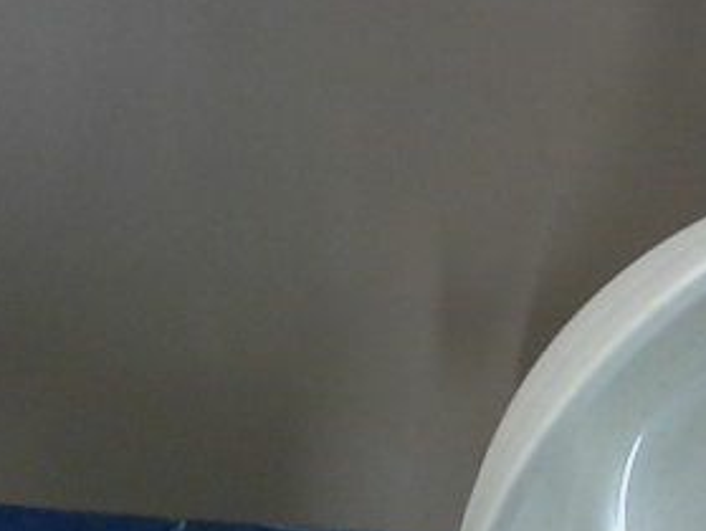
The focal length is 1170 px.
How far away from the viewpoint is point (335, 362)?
240 mm

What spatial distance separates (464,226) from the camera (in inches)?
9.27

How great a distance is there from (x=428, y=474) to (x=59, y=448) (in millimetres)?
75

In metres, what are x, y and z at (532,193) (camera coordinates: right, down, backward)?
(0.036, -0.015, -0.235)

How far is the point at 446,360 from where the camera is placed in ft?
0.79

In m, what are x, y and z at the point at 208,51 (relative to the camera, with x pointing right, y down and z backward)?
(-0.027, -0.041, -0.226)

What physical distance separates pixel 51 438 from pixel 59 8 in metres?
0.09

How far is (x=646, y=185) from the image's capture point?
236 mm

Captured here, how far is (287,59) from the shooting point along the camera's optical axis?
0.23 m

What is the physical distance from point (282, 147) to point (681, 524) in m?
0.11

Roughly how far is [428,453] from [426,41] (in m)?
0.09

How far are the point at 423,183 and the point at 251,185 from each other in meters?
0.03

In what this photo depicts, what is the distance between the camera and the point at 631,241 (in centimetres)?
23.8

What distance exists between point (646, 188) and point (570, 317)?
0.03m

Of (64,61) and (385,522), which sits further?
(385,522)

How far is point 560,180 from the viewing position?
23.4 cm

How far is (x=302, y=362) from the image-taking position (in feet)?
0.79

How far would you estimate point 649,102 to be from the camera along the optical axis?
0.23m

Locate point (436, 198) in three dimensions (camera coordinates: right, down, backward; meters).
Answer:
(0.017, -0.013, -0.234)
